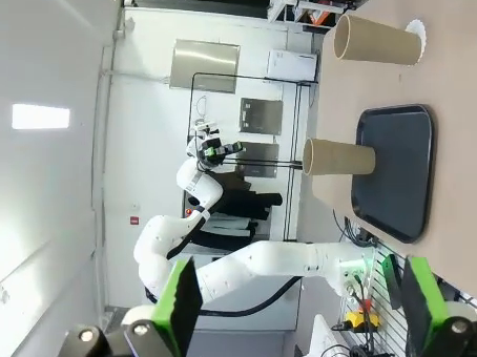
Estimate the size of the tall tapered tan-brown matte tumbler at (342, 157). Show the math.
Real size ~ 16.6 cm
Edge pixels: (304, 157), (374, 157)
Apparent size = 374 - 304 = 70 px
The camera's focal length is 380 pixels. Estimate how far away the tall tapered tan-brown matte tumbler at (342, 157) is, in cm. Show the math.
Depth = focal length * real size / apparent size = 380 * 16.6 / 70 = 90.1 cm
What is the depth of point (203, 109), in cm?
461.4
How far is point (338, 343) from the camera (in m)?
1.20
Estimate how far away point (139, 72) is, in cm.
449.2
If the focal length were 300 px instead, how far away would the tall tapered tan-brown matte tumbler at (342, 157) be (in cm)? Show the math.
Depth = focal length * real size / apparent size = 300 * 16.6 / 70 = 71.1 cm
